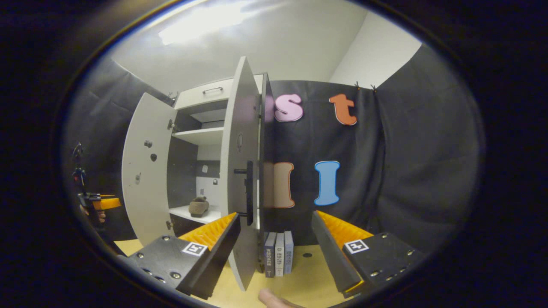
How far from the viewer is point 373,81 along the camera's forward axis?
790 mm

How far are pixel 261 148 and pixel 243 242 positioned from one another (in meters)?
0.352

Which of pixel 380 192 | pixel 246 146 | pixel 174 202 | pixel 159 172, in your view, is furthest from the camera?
pixel 380 192

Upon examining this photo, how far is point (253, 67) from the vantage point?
5.282 feet

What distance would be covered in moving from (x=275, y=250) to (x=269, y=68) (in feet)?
7.563

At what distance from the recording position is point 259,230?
446 millimetres

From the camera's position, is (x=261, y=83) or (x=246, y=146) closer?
(x=246, y=146)

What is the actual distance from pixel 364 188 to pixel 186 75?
260.1 cm

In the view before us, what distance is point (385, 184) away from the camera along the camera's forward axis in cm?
68.6

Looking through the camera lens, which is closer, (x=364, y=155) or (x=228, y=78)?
(x=228, y=78)

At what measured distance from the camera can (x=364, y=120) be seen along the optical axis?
0.785m

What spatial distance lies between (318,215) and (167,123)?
0.764 metres

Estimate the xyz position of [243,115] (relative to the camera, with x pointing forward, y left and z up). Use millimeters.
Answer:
(334, 80, 123)

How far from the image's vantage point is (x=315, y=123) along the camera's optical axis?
32.02 inches

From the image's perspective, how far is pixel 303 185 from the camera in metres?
0.780

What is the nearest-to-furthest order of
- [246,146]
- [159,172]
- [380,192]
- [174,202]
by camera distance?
1. [246,146]
2. [159,172]
3. [174,202]
4. [380,192]

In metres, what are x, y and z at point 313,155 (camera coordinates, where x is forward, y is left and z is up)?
(0.793, -0.230, 0.016)

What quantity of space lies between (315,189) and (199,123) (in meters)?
0.912

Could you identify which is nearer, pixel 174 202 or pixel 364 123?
pixel 174 202

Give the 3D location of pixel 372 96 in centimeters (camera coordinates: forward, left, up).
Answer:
(80.4, -80.6, 56.6)

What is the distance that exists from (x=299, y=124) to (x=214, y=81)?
0.589m

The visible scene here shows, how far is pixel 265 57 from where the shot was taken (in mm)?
1427

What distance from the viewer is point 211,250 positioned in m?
0.067
